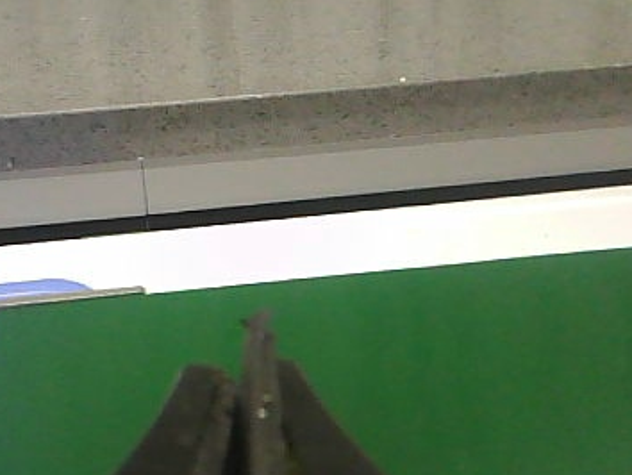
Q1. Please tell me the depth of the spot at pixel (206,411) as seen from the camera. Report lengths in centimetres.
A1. 9.8

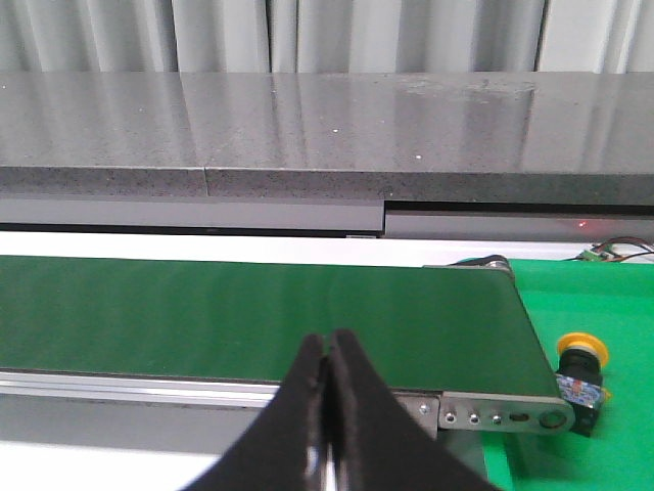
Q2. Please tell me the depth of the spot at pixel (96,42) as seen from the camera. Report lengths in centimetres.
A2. 114.5

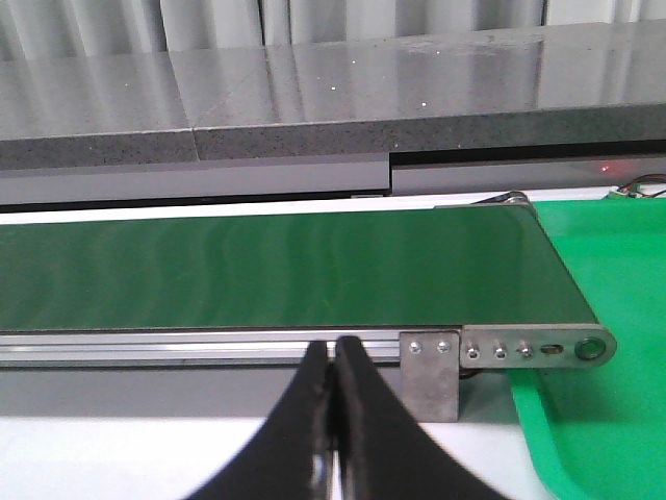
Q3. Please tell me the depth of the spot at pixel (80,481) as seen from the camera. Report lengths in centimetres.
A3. 29.7

